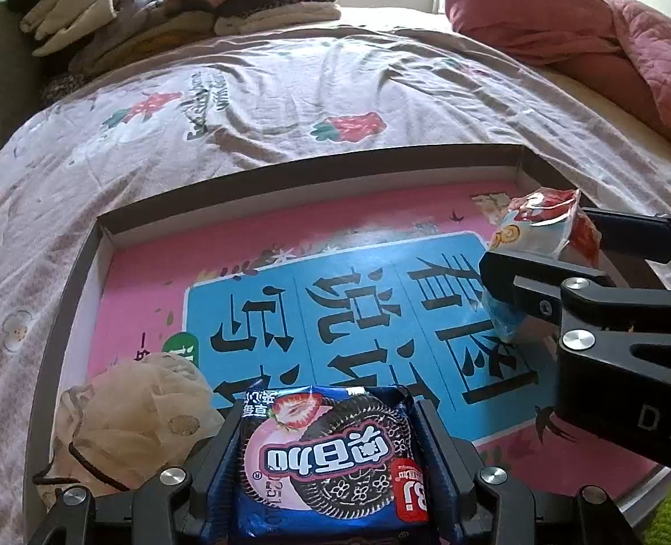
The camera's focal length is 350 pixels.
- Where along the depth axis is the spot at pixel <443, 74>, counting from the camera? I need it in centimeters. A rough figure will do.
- 40 cm
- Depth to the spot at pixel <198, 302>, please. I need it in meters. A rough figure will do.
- 0.17 m
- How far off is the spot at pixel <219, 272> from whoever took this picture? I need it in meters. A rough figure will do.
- 0.18 m
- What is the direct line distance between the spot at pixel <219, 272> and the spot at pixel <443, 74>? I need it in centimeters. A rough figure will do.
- 40 cm
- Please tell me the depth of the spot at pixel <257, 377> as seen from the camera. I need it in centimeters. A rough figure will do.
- 14 cm
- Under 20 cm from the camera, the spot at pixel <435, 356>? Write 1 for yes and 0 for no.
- 1
